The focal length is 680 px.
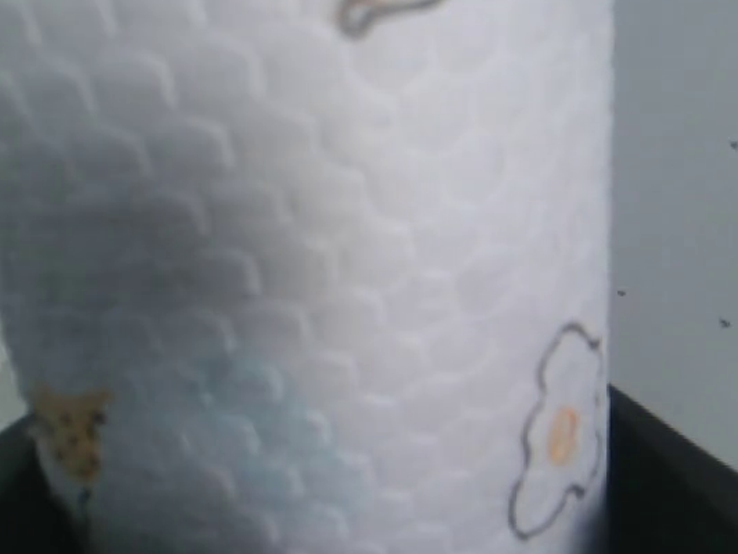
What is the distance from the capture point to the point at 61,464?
71 millimetres

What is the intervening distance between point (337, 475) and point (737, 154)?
55.5 centimetres

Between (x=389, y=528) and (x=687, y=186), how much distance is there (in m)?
0.550

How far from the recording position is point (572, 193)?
67mm

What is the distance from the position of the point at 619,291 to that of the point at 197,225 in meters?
0.573

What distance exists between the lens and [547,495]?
2.91 inches

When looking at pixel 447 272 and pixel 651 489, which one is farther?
pixel 651 489

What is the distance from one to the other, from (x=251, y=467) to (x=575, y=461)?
36 millimetres

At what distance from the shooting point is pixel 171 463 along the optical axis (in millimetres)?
64

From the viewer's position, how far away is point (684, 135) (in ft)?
1.770

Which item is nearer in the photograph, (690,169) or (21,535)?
(21,535)

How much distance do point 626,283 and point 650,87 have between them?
6.26 inches

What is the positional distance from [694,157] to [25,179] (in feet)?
1.858

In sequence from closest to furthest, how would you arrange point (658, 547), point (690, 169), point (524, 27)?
point (524, 27) → point (658, 547) → point (690, 169)

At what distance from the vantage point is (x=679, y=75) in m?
0.533

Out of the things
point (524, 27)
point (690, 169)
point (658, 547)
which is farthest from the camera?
point (690, 169)

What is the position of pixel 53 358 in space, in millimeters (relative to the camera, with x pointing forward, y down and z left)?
(65, 8, 30)

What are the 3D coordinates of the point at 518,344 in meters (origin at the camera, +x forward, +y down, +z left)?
(0.067, 0.006, -0.014)

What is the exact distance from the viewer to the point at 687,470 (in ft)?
0.256

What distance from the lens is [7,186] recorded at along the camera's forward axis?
0.057m

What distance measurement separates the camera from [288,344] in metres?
0.059

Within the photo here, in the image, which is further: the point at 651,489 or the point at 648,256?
the point at 648,256

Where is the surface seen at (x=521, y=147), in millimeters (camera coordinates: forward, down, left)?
(61, -12, -14)
